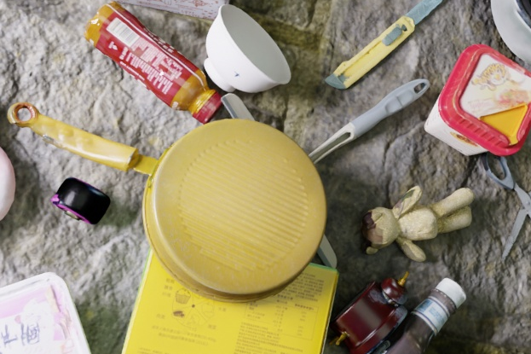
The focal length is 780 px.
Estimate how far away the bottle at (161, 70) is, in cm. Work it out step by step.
Edges: (94, 14), (215, 112)
True size: about 18.1 cm
Apparent size = sqrt((215 - 94)^2 + (112 - 14)^2) = 156 px
Depth = focal length * true size / apparent size = 780 * 18.1 / 156 = 90.5 cm
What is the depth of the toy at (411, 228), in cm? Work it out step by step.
Edges: (362, 221), (471, 221)
True size: about 13.4 cm
Apparent size = 471 - 362 = 109 px
Depth = focal length * true size / apparent size = 780 * 13.4 / 109 = 95.9 cm
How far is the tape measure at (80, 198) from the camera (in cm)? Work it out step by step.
Edges: (58, 188), (105, 213)
True size: about 5.9 cm
Apparent size = sqrt((105 - 58)^2 + (213 - 188)^2) = 53 px
Depth = focal length * true size / apparent size = 780 * 5.9 / 53 = 86.8 cm
